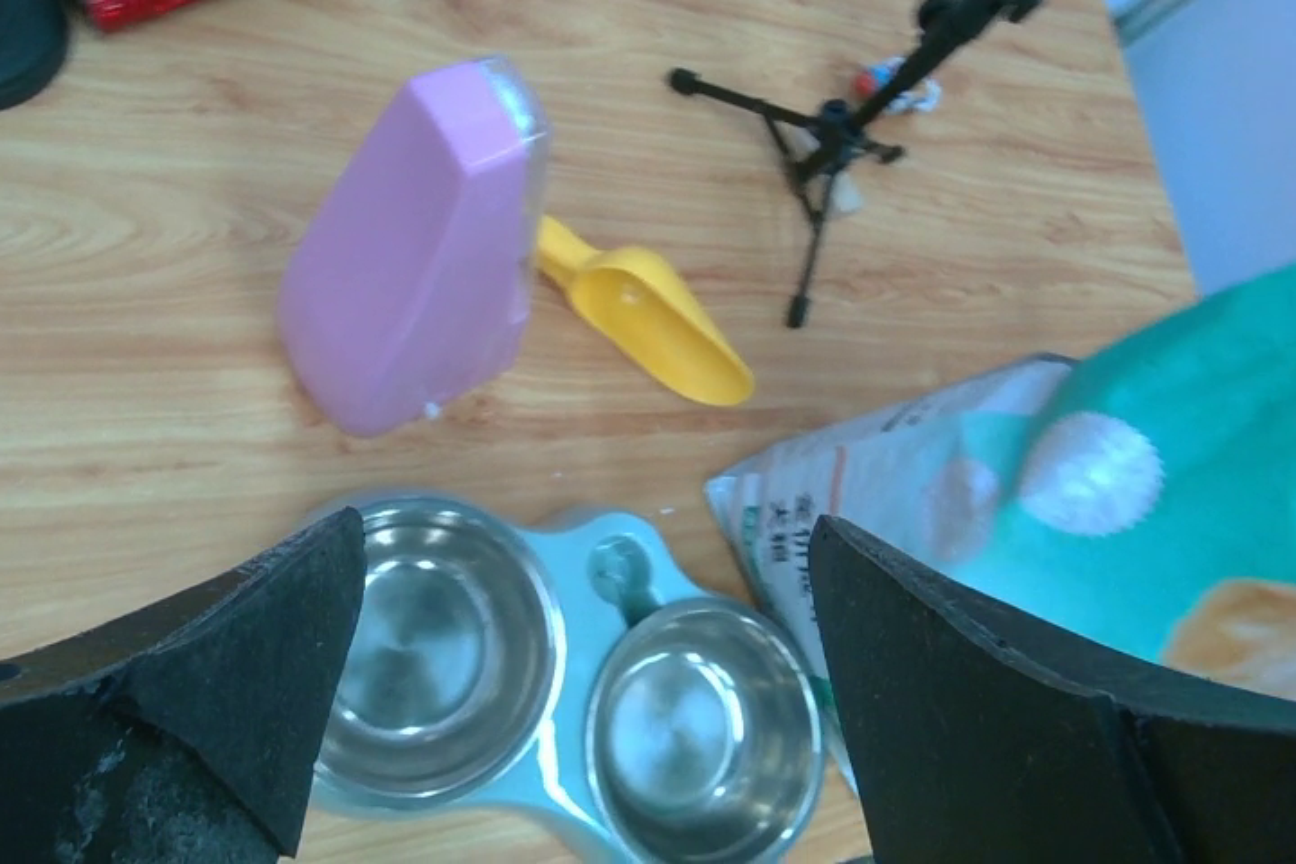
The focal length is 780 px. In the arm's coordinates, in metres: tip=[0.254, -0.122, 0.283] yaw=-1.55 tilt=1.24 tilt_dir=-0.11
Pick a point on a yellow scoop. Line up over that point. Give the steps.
Yellow scoop: at (625, 288)
Spot straight below the gripper: (404, 631)
Offset right in the image ≈ 0.102 m
Offset up in the image ≈ 0.189 m
Image right, in the arm's axes = (cos(yaw), sin(yaw)) = (cos(-1.55), sin(-1.55)) = (0.021, -1.000)
Image up, in the arm's axes = (-sin(yaw), cos(yaw)) = (1.000, 0.021)
Move = offset right × image right + offset up × image up = 0.102 × (0.021, -1.000) + 0.189 × (1.000, 0.021) = (0.191, -0.098) m
Target = tip + move = (0.254, -0.122) + (0.191, -0.098) = (0.445, -0.220) m
Length of the move = √(0.191² + (-0.098)²) = 0.215 m
Lined up to begin with (within 0.02 m)? 0.215 ≥ 0.02, so no
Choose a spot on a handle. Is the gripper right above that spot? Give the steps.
Handle: at (566, 251)
Spot straight below the gripper: (404, 631)
Offset right in the image ≈ 0.068 m
Offset up in the image ≈ 0.210 m
Image right, in the arm's axes = (cos(yaw), sin(yaw)) = (cos(-1.55), sin(-1.55)) = (0.021, -1.000)
Image up, in the arm's axes = (-sin(yaw), cos(yaw)) = (1.000, 0.021)
Move = offset right × image right + offset up × image up = 0.068 × (0.021, -1.000) + 0.210 × (1.000, 0.021) = (0.211, -0.064) m
Target = tip + move = (0.254, -0.122) + (0.211, -0.064) = (0.465, -0.186) m
Length of the move = √(0.211² + (-0.064)²) = 0.220 m
Lined up (within 0.02 m)? 0.220 ≥ 0.02, so no
